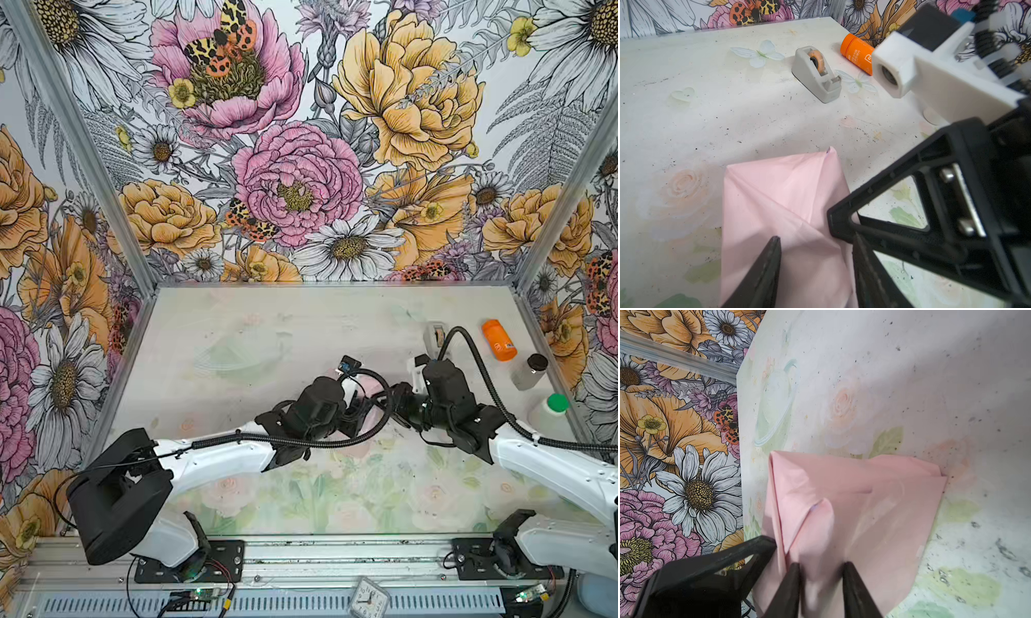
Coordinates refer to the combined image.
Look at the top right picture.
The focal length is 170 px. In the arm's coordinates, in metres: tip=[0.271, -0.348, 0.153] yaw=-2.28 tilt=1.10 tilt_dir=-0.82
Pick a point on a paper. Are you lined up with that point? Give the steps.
Paper: at (780, 197)
Going straight down, the gripper lands at: (813, 250)
Error right in the picture ~ -0.023 m
Error up in the picture ~ 0.028 m
Picture right, in the arm's axes = (cos(yaw), sin(yaw)) = (cos(-2.28), sin(-2.28)) = (-0.651, -0.759)
Picture up, in the arm's axes = (-sin(yaw), cos(yaw)) = (0.759, -0.651)
Move = error right * picture right + error up * picture up = -0.023 * (-0.651, -0.759) + 0.028 * (0.759, -0.651) = (0.036, -0.001) m
Goal = tip + move = (0.271, -0.348) + (0.036, -0.001) = (0.307, -0.349) m
Length of the move = sqrt(0.036**2 + (-0.001)**2) = 0.036 m
Lined up (within 0.02 m)? 0.036 >= 0.02, so no
